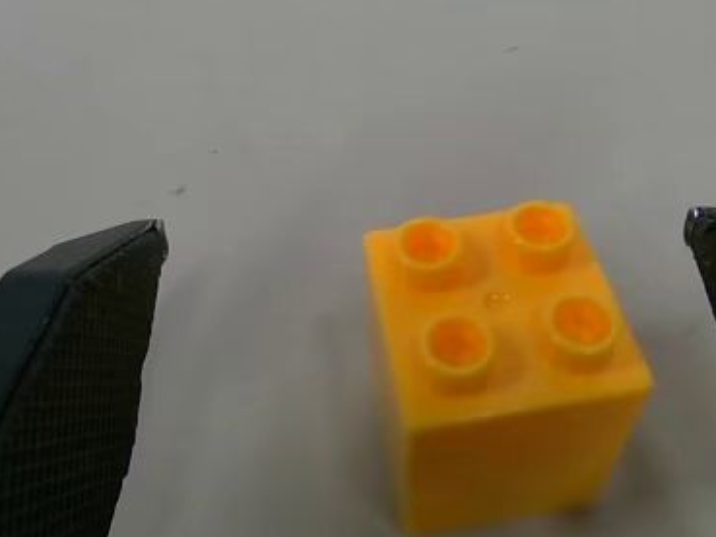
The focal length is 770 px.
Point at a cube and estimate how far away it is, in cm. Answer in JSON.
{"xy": [505, 365], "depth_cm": 9.4}
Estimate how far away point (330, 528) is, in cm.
10.8
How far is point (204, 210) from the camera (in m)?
0.150
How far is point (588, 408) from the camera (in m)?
0.092
